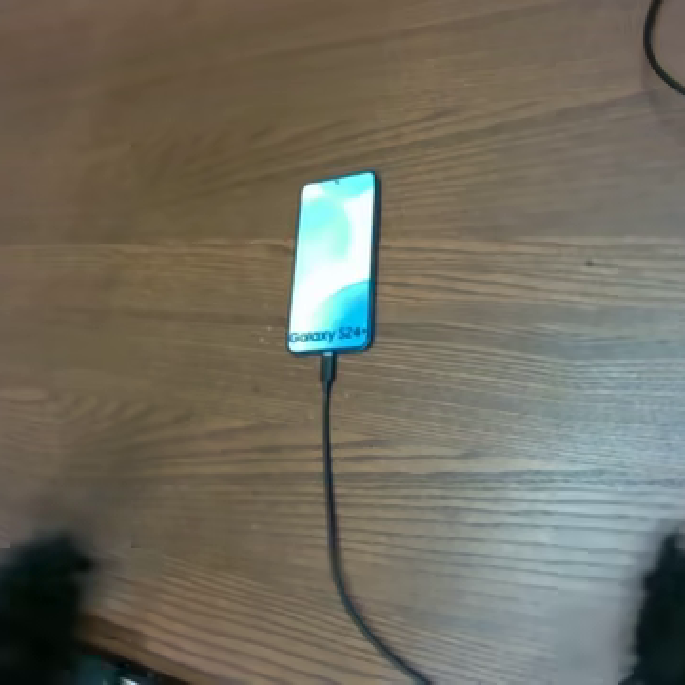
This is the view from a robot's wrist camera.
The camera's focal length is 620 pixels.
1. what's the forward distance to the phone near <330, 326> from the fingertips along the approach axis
That'd be 38.8 centimetres.
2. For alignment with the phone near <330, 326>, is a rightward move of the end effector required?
Nope.
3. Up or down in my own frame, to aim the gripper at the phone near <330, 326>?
Shift down.
